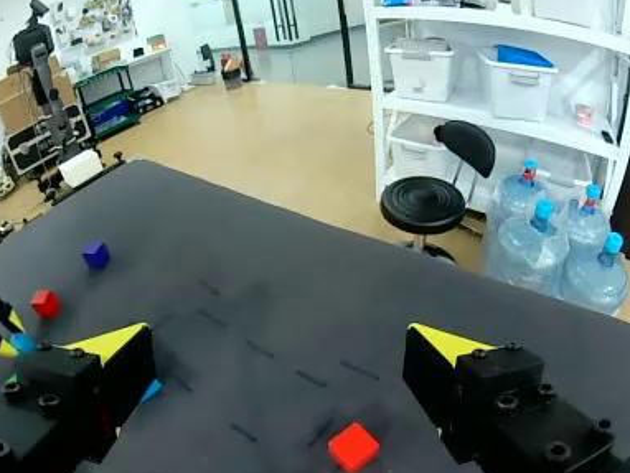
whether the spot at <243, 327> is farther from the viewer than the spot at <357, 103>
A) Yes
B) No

B

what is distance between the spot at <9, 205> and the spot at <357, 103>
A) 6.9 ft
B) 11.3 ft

B

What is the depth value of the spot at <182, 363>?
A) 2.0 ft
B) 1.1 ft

B

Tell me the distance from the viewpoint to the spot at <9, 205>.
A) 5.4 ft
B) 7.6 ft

B

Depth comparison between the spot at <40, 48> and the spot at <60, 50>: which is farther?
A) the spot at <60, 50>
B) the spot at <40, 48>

A

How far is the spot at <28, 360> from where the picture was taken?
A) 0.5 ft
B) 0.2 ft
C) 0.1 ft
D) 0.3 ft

B

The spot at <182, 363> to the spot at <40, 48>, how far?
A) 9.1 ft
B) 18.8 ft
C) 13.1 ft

A

